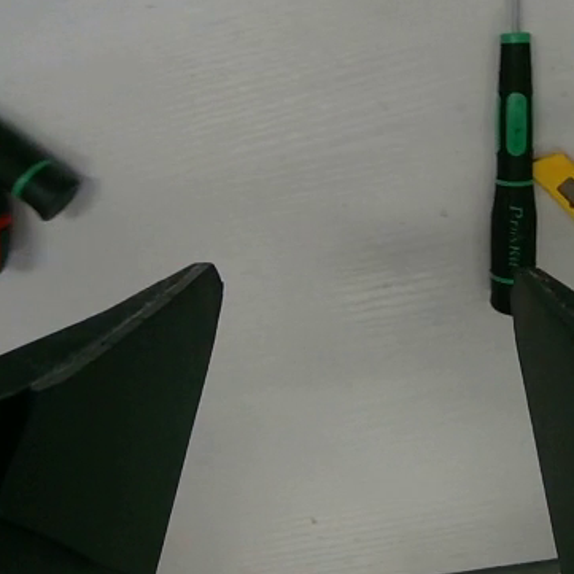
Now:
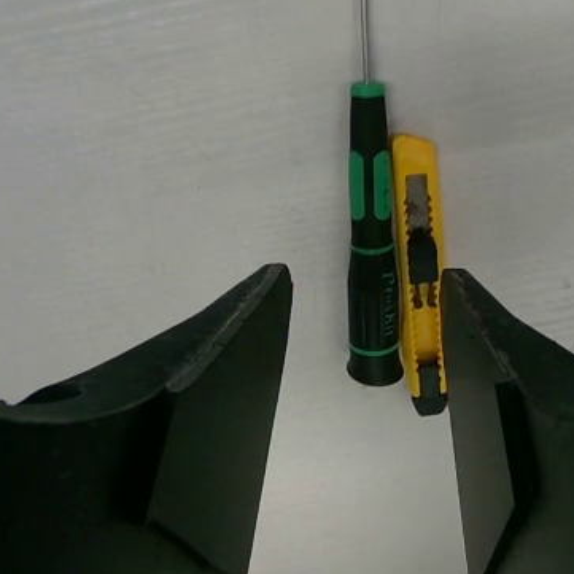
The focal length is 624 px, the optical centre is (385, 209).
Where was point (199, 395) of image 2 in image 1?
on the gripper
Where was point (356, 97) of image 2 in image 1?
[505, 44]
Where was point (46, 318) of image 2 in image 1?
[237, 246]
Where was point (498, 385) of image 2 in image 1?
on the gripper
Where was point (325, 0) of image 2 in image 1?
out of view
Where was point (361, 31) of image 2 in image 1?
out of view
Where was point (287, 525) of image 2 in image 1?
[429, 460]
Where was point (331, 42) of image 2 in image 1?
out of view
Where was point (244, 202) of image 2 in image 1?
[406, 143]
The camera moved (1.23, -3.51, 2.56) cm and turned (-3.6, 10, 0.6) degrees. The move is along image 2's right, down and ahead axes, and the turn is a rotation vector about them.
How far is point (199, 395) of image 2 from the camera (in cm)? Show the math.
Match in image 1: it moves with the camera, so can't triangulate
Depth ≈ 8.1 cm
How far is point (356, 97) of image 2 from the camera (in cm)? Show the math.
Match in image 1: (505, 44)
Lens distortion: small
Corrected for the turn = (505, 44) rotated by (3.6, -10, -0.6) degrees = (394, 4)
Disparity in y = 4 - 97 = -93 px
Pixels from centre = 4 - 209 = -205 px
Depth = (focal length · move down - pixels from centre · move ahead) / disparity = (624 · (-3.51) - (-205) · 2.56) / (-93) = (-2190.24 - (-524.8)) / (-93) = -1665.44 / (-93) = 17.9 cm
